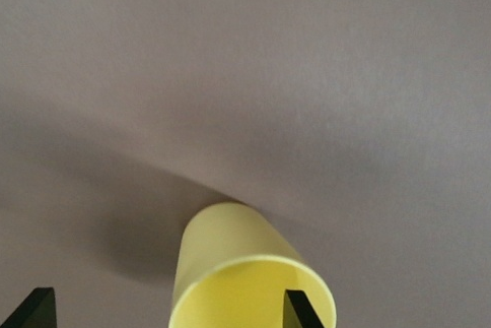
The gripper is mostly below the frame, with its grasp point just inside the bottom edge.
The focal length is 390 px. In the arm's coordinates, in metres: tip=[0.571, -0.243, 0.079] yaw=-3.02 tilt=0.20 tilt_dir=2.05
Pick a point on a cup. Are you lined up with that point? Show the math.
Cup: at (248, 327)
Spot straight below the gripper: (169, 313)
Error right in the picture: about 0.042 m
Error up in the picture: about -0.041 m
Picture right, in the arm's axes = (cos(yaw), sin(yaw)) = (cos(-3.02), sin(-3.02)) = (-0.993, -0.121)
Picture up, in the arm's axes = (-sin(yaw), cos(yaw)) = (0.121, -0.993)
Move = error right * picture right + error up * picture up = 0.042 * (-0.993, -0.121) + (-0.041) * (0.121, -0.993) = (-0.047, 0.036) m
Target = tip + move = (0.571, -0.243) + (-0.047, 0.036) = (0.524, -0.207) m
Length of the move = sqrt((-0.047)^2 + 0.036^2) = 0.059 m
Lined up (within 0.02 m)? 0.059 >= 0.02, so no
